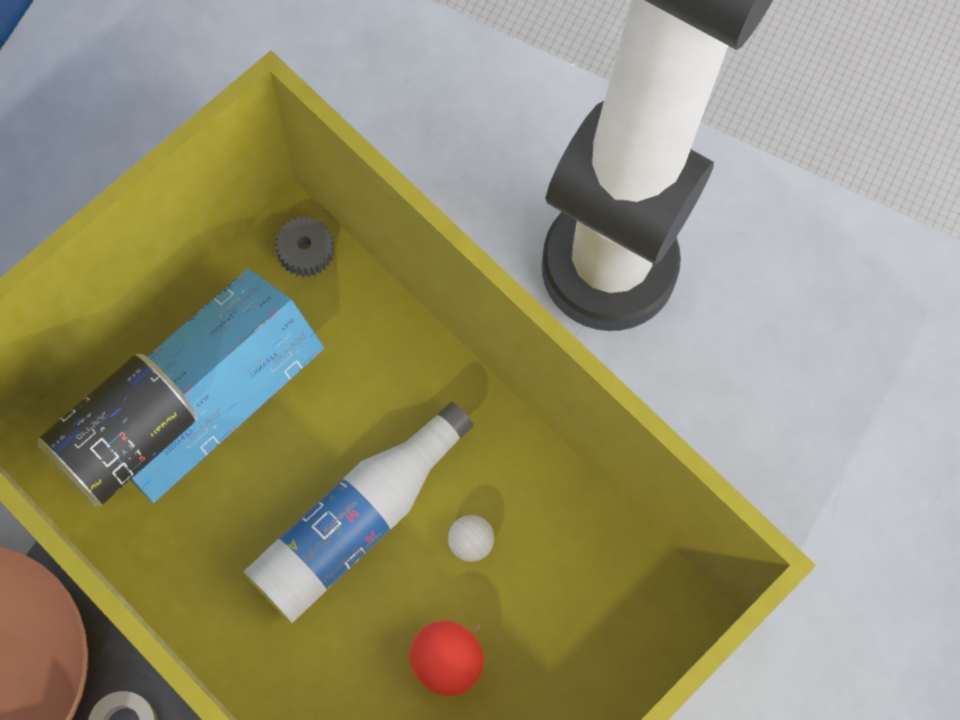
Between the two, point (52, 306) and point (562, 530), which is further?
point (562, 530)

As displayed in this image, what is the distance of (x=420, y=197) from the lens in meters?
1.335

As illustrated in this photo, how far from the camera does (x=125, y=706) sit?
1412 millimetres

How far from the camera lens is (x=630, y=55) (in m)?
1.176

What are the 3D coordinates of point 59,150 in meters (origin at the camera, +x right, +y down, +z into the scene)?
(-0.397, -0.198, 1.584)

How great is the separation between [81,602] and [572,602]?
0.425 m

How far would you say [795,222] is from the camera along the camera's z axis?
1.572 metres

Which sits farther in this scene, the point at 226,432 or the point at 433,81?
the point at 433,81

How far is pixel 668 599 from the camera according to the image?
4.779 ft

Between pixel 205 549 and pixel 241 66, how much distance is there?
473 mm

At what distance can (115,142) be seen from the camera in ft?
5.209

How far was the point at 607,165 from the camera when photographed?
4.266 feet

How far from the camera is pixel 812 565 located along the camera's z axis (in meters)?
1.247

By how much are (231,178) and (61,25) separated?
0.298 meters

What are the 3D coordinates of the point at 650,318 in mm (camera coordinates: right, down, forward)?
(156, -38, 1533)

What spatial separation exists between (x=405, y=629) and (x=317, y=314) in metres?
0.300

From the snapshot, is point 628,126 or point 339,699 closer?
point 628,126
